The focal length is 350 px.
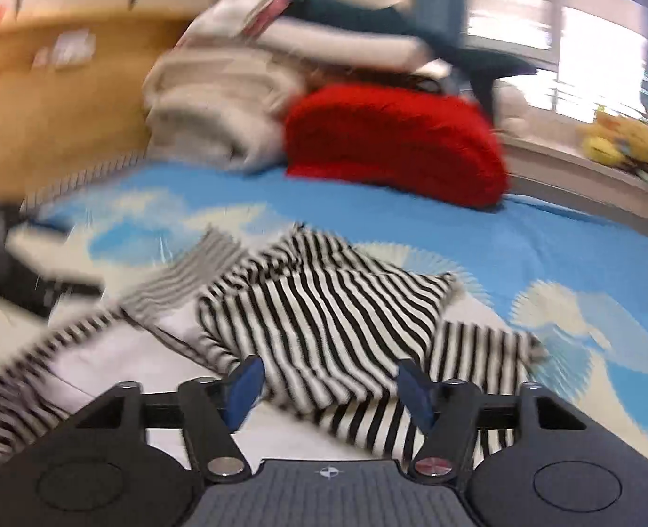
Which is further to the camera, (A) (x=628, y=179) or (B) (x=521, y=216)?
(A) (x=628, y=179)

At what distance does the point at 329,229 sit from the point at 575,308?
17.69 inches

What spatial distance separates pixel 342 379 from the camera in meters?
0.295

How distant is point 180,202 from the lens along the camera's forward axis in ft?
2.527

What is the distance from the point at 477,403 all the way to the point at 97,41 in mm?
1349

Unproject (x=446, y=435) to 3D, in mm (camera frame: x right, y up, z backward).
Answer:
(26, -36, -65)

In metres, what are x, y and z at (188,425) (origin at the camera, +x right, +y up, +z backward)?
(-0.031, -0.036, -0.069)

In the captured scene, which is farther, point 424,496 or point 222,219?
point 222,219

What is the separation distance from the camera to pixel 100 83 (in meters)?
0.907

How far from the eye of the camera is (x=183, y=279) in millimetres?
444

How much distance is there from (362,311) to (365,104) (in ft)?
1.968

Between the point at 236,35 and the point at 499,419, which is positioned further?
the point at 236,35

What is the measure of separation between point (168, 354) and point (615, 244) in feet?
3.094

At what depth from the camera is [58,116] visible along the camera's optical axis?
816mm

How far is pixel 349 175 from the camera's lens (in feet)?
2.933

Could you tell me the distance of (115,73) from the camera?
94.5cm

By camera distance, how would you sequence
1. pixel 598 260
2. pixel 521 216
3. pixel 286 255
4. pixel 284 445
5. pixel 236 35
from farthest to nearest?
pixel 236 35
pixel 521 216
pixel 598 260
pixel 286 255
pixel 284 445

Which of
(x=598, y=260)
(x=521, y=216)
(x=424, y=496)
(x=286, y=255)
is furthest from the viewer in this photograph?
(x=521, y=216)

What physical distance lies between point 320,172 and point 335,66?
1.049ft

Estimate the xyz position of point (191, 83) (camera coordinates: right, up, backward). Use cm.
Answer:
(-44.0, 60.3, -100.8)

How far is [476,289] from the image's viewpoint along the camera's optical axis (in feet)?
1.608

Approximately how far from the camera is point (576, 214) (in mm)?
780

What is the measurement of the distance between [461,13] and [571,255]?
5.416ft
